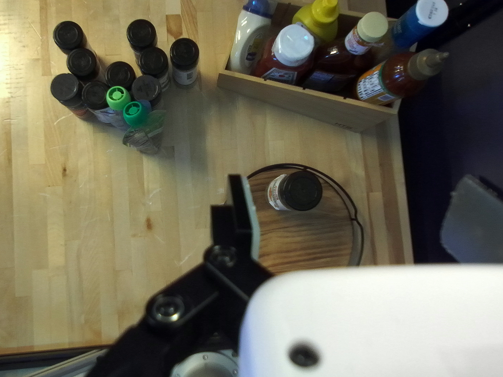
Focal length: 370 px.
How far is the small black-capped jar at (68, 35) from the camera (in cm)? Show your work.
Real size ≈ 4.5 cm
Edges: (54, 42), (82, 30)
Apparent size = √((82 − 54)² + (42 − 30)²) = 30 px
Depth = focal length × real size / apparent size = 370 × 4.5 / 30 = 55.5 cm
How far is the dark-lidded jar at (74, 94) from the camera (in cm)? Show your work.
Real size ≈ 3.8 cm
Edges: (65, 105), (82, 86)
Apparent size = √((82 − 65)² + (105 − 86)²) = 25 px
Depth = focal length × real size / apparent size = 370 × 3.8 / 25 = 56.2 cm
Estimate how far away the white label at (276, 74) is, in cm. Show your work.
Real size ≈ 4.8 cm
Edges: (265, 73), (295, 78)
Apparent size = √((295 − 265)² + (78 − 73)²) = 30 px
Depth = focal length × real size / apparent size = 370 × 4.8 / 30 = 59.2 cm
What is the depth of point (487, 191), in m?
0.13
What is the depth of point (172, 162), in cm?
64.7
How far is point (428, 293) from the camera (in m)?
0.07
